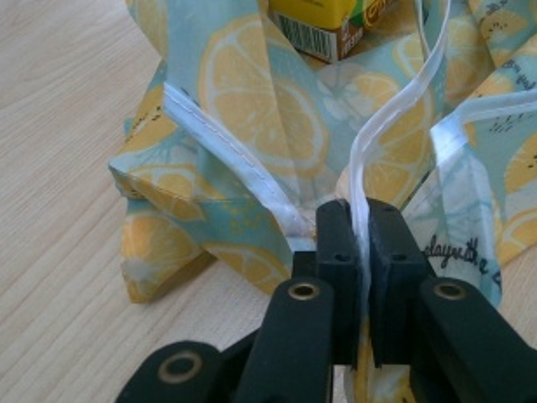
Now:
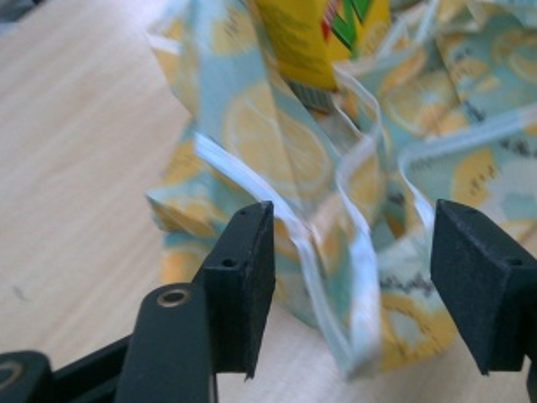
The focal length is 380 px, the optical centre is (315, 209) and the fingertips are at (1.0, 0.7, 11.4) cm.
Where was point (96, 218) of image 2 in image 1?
[39, 174]
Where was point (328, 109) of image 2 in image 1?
[327, 55]
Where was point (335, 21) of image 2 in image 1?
out of view
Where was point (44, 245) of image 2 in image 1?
out of view
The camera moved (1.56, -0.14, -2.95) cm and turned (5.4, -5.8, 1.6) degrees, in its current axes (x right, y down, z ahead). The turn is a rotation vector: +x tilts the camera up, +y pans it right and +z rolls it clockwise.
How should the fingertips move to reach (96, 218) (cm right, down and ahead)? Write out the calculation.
Match in image 1: (39, 174)
Lens distortion: small
Without the rotation = (39, 174) rotated by (-5.4, 5.8, -1.6) degrees = (94, 218)
Disparity in x = 94 - 96 = -2 px, too small to triangulate
Depth: about 23.9 cm
Right of the camera = (x - centre x) * depth / focal length = (96 - 315) * 23.9 / 380 = -13.8 cm
Down from the camera = (y - centre y) * depth / focal length = (218 - 209) * 23.9 / 380 = 0.6 cm
From the fingertips = (right, down, depth) - fingertips = (-13.8, 0.6, 23.9) - (1.0, 0.7, 11.4) = (-14.8, -0.1, 12.5) cm
Would closing now pinch that exact spot? no
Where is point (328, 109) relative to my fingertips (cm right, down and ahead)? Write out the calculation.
Match in image 1: (327, 55)
Lens distortion: small
Without the rotation = (327, 55) rotated by (-5.4, 5.8, -1.6) degrees = (361, 94)
Disparity in x = 361 - 328 = 33 px
Pixels from centre = 361 - 315 = 46 px
Depth = (focal length * move right - pixels from centre * move ahead) / disparity = (380 * 1.56 - 46 * (-2.95)) / 33 = (592.8 - (-135.7)) / 33 = 728.5 / 33 = 22.1 cm
Right of the camera = (x - centre x) * depth / focal length = (328 - 315) * 22.1 / 380 = 0.8 cm
Down from the camera = (y - centre y) * depth / focal length = (109 - 209) * 22.1 / 380 = -5.8 cm
From the fingertips = (right, down, depth) - fingertips = (0.8, -5.8, 22.1) - (1.0, 0.7, 11.4) = (-0.2, -6.5, 10.7) cm
Would closing now pinch that exact spot? no
